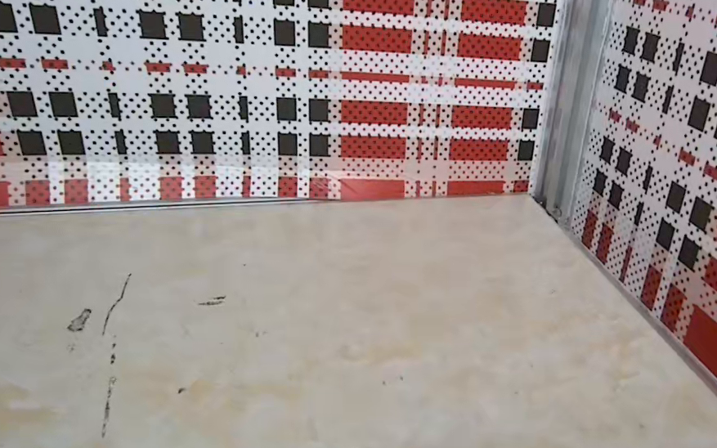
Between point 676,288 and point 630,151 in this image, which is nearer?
point 676,288

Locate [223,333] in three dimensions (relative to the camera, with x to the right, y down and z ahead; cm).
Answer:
(-8.6, 6.8, 38.7)

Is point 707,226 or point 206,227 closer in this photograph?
point 707,226

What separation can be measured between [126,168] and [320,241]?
191mm

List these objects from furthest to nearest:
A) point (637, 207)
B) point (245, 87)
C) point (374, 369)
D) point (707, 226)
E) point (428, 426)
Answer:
point (245, 87)
point (637, 207)
point (707, 226)
point (374, 369)
point (428, 426)

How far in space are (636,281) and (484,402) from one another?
24.7 centimetres

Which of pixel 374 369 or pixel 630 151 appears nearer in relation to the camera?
pixel 374 369

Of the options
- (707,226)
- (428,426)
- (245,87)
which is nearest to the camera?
(428,426)

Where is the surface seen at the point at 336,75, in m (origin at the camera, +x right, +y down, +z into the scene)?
(-0.017, -0.132, 0.533)

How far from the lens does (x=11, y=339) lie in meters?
0.391

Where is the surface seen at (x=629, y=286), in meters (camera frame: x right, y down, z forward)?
(0.257, 0.056, 0.485)

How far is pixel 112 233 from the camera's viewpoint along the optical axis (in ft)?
1.729

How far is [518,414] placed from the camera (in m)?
0.305

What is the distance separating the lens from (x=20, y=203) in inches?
21.57

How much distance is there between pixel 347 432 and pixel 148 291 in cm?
20.7

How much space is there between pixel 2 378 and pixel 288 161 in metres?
0.282

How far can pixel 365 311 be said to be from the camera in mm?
400

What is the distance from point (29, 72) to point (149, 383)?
0.297 metres

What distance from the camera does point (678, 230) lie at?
0.417 meters

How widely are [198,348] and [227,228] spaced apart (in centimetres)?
17.4

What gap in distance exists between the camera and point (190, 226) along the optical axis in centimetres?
53.7

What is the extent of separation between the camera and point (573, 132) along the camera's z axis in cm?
55.5

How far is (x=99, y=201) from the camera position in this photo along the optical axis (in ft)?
1.816
